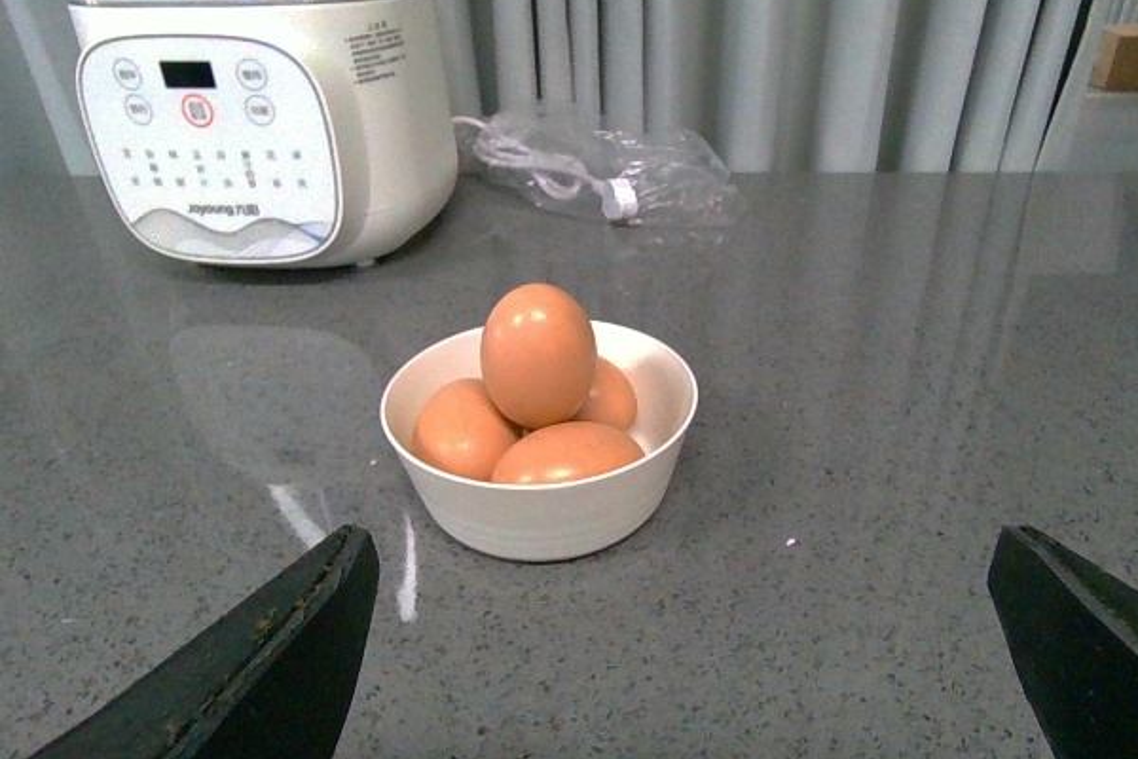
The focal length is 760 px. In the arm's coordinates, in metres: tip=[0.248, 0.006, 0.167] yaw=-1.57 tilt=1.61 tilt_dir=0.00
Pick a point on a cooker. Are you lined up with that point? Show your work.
Cooker: pixel (256, 103)
Going straight down, the gripper lands: below the picture
Error right in the picture ≈ -0.207 m
Error up in the picture ≈ 0.367 m
Picture right, in the arm's axes = (cos(yaw), sin(yaw)) = (cos(-1.57), sin(-1.57)) = (0.001, -1.000)
Picture up, in the arm's axes = (-sin(yaw), cos(yaw)) = (1.000, 0.001)
Move = error right · picture right + error up · picture up = -0.207 · (0.001, -1.000) + 0.367 · (1.000, 0.001) = (0.367, 0.207) m
Target = tip + move = (0.248, 0.006) + (0.367, 0.207) = (0.615, 0.213) m
Length of the move = √(0.367² + 0.207²) = 0.421 m
Lined up (within 0.02 m)? 0.421 ≥ 0.02, so no
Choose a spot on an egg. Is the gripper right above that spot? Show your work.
Egg: pixel (535, 355)
Going straight down, the gripper lands: below the picture
Error right in the picture ≈ -0.036 m
Error up in the picture ≈ 0.159 m
Picture right, in the arm's axes = (cos(yaw), sin(yaw)) = (cos(-1.57), sin(-1.57)) = (0.001, -1.000)
Picture up, in the arm's axes = (-sin(yaw), cos(yaw)) = (1.000, 0.001)
Move = error right · picture right + error up · picture up = -0.036 · (0.001, -1.000) + 0.159 · (1.000, 0.001) = (0.159, 0.036) m
Target = tip + move = (0.248, 0.006) + (0.159, 0.036) = (0.407, 0.042) m
Length of the move = √(0.159² + 0.036²) = 0.163 m
Lined up (within 0.02 m)? 0.163 ≥ 0.02, so no
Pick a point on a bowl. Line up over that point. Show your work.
Bowl: pixel (541, 520)
Going straight down, the gripper lands: below the picture
Error right in the picture ≈ -0.034 m
Error up in the picture ≈ 0.122 m
Picture right, in the arm's axes = (cos(yaw), sin(yaw)) = (cos(-1.57), sin(-1.57)) = (0.001, -1.000)
Picture up, in the arm's axes = (-sin(yaw), cos(yaw)) = (1.000, 0.001)
Move = error right · picture right + error up · picture up = -0.034 · (0.001, -1.000) + 0.122 · (1.000, 0.001) = (0.122, 0.034) m
Target = tip + move = (0.248, 0.006) + (0.122, 0.034) = (0.370, 0.040) m
Length of the move = √(0.122² + 0.034²) = 0.127 m
Lined up to begin with (within 0.02 m)? 0.127 ≥ 0.02, so no
